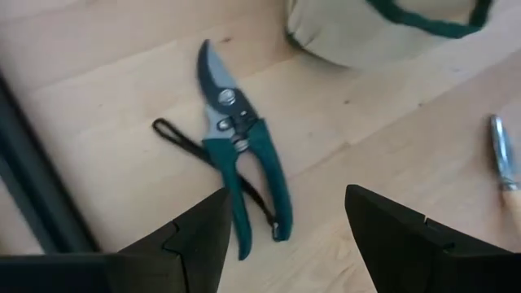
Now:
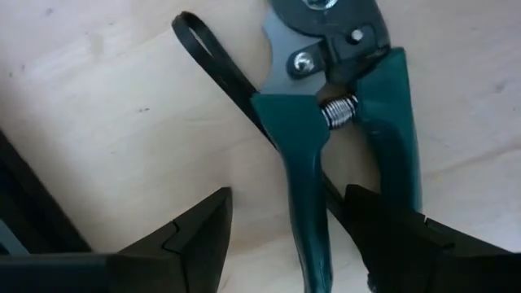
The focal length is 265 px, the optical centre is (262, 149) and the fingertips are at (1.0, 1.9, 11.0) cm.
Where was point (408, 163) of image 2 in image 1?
[277, 168]
